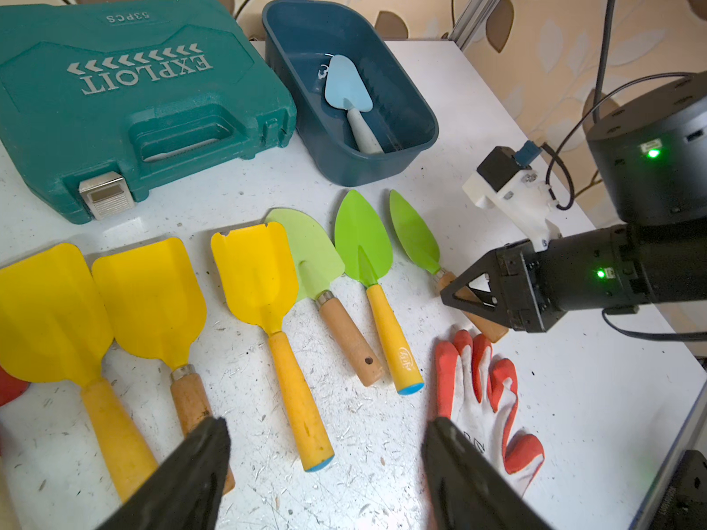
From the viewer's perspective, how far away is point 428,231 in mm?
388

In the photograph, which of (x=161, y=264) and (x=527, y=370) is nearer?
(x=161, y=264)

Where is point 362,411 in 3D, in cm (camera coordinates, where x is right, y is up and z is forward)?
(0.6, -12.7, 27.5)

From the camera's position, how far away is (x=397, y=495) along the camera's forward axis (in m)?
0.259

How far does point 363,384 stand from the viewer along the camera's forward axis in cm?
26.5

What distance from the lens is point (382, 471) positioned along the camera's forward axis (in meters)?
0.261

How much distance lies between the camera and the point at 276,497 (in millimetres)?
223

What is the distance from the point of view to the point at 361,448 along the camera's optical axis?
0.262m

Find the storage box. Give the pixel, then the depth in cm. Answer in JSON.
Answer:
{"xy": [354, 167], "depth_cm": 34.5}

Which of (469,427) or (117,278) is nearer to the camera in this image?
(117,278)

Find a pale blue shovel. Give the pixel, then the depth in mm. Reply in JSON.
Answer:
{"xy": [347, 91], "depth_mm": 433}

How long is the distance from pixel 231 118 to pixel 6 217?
203 mm

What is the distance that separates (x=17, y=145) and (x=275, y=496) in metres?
0.314

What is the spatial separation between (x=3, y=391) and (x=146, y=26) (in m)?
0.321

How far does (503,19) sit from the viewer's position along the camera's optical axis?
0.628 m

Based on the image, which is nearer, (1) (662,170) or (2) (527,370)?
(1) (662,170)

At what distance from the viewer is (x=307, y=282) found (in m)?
0.299

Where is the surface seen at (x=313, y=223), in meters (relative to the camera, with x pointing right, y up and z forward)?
(-0.045, 0.043, 0.321)

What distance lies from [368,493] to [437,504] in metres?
0.199
